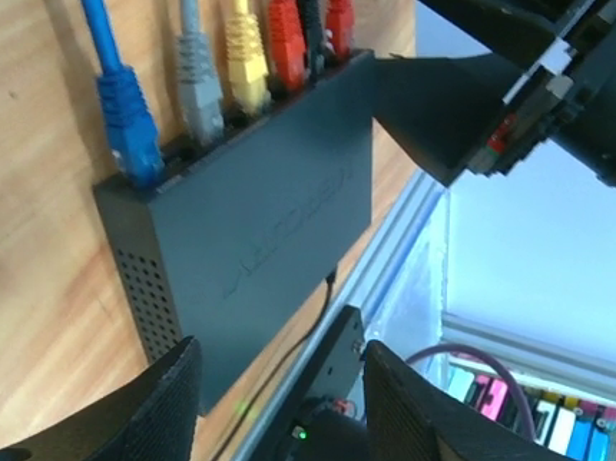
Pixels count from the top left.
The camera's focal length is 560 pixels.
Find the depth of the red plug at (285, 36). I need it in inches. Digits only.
8.6
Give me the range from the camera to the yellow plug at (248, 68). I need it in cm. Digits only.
20.8
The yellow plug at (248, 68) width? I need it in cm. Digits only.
1.5
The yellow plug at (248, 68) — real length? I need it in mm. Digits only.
37
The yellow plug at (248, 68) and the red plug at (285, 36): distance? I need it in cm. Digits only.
2.5
